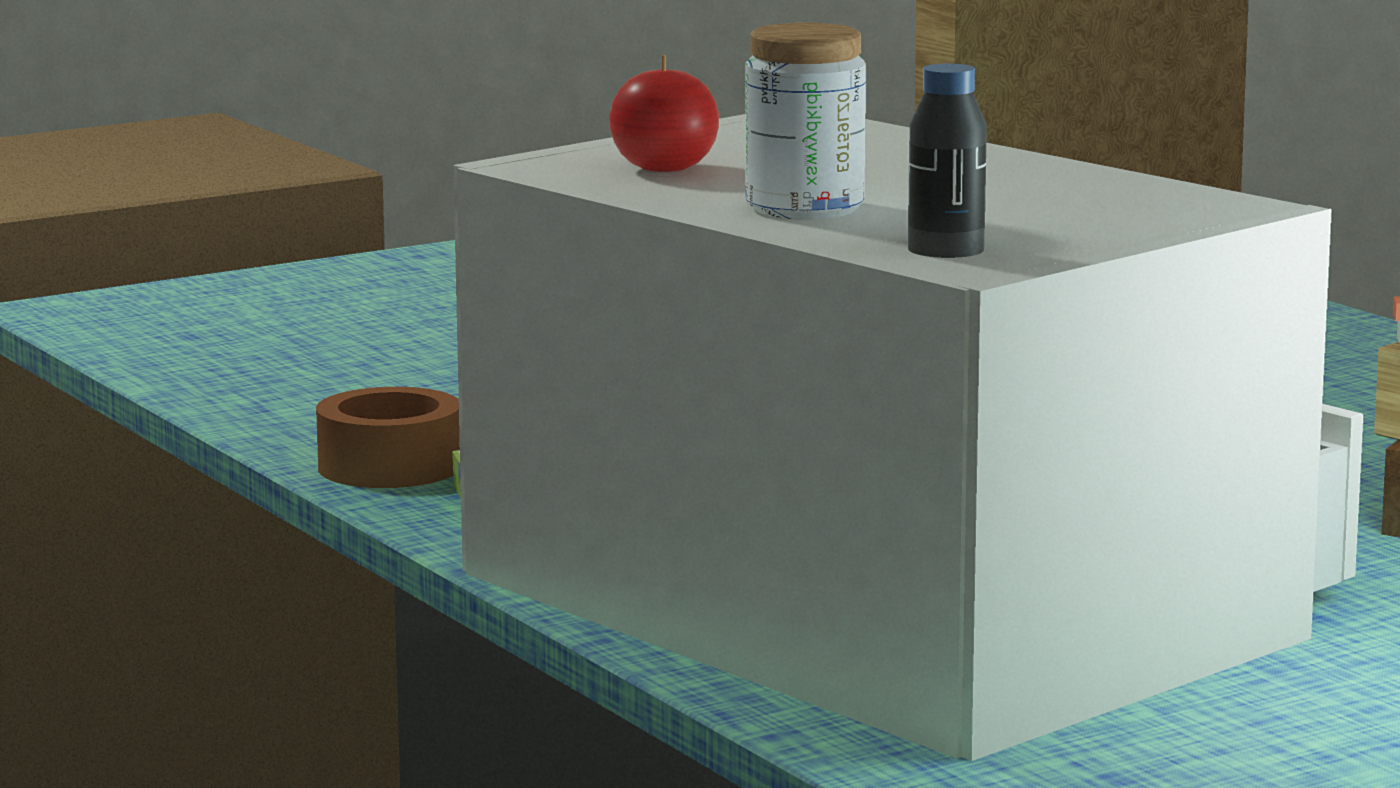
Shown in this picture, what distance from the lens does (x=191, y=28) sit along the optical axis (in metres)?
6.366

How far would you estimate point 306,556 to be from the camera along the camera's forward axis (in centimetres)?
378.2

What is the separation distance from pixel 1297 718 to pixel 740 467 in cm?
36.9

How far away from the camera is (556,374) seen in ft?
7.294

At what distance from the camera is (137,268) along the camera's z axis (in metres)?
3.596

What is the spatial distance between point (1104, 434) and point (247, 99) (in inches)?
177.23

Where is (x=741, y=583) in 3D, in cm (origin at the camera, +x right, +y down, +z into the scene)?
(2.6, 11.7, 212.3)

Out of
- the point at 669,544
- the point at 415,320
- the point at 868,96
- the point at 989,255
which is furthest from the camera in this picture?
the point at 868,96

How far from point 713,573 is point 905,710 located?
174mm

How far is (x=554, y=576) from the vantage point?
7.427 feet

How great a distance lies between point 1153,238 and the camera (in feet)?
6.745

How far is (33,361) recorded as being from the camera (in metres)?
2.952

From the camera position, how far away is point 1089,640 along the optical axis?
2.054 meters

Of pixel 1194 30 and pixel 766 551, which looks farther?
pixel 1194 30

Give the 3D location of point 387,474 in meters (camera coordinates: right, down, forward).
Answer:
(-0.230, 0.059, 2.528)

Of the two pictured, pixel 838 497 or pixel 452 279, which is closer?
pixel 838 497

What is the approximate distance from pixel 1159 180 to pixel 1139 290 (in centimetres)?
21.5

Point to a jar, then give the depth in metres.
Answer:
[805, 121], 2.087 metres
